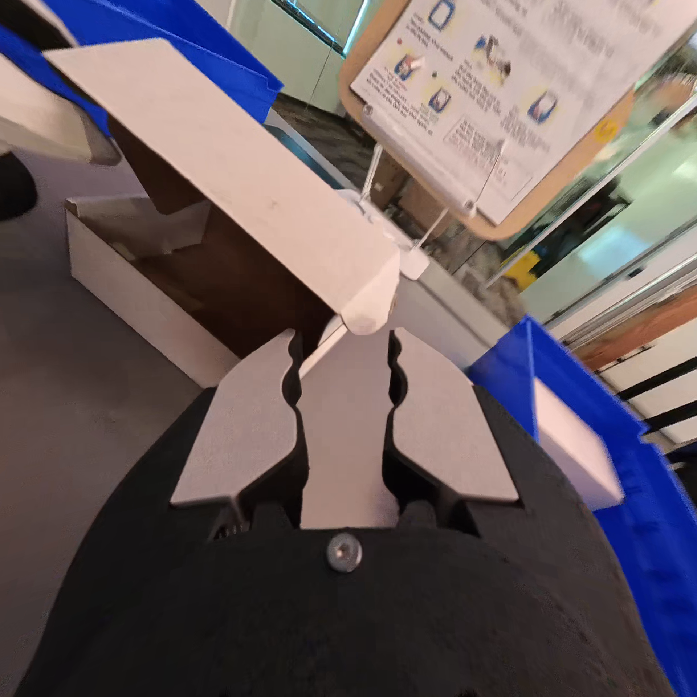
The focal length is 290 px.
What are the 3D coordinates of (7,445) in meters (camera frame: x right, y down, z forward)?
(-0.149, 0.042, 0.127)

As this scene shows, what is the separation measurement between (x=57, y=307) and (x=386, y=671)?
230 mm

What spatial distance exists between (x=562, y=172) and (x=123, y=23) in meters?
0.49

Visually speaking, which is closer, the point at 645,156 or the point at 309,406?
the point at 309,406

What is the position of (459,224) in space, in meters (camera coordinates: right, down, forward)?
(1.640, -1.828, 4.324)

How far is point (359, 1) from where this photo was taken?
3.77 m

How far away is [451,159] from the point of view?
40.5 cm

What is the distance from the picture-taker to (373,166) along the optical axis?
0.50m

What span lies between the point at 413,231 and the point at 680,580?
3649 mm

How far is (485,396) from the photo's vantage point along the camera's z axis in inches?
3.53

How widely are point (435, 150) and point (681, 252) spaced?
4292 mm

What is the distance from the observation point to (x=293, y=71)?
3.75m

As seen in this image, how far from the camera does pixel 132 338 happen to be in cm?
18.5

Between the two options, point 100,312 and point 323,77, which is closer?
point 100,312

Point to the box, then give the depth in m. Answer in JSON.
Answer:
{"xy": [143, 286], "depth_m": 0.162}

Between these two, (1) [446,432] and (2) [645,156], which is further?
(2) [645,156]

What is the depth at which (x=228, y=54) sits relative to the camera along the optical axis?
387mm

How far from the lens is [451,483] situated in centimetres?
6.5
